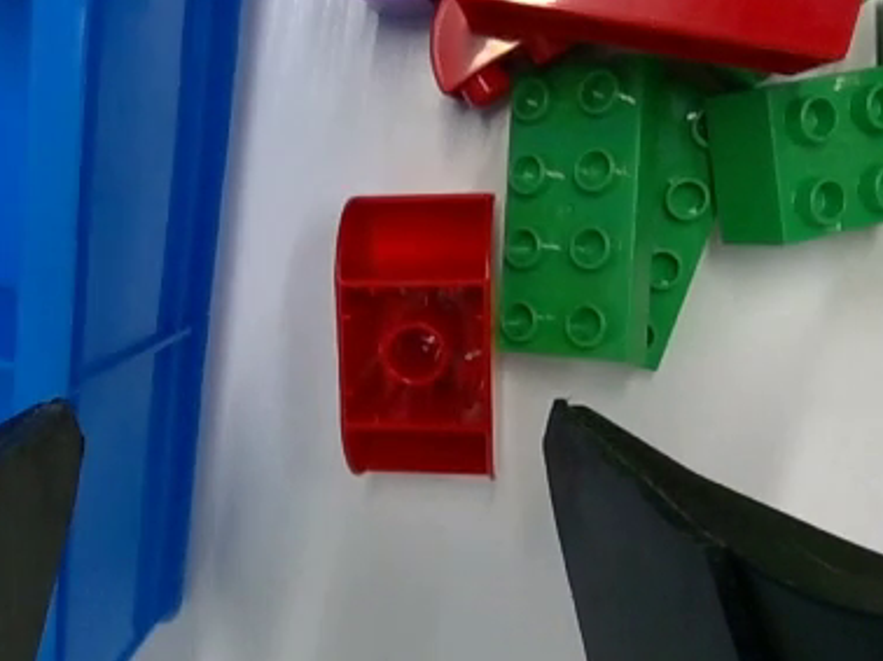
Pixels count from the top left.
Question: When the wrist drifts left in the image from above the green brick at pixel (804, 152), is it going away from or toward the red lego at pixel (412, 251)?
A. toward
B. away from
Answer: A

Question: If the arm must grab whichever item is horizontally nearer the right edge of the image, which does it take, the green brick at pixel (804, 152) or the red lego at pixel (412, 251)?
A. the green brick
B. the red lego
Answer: A

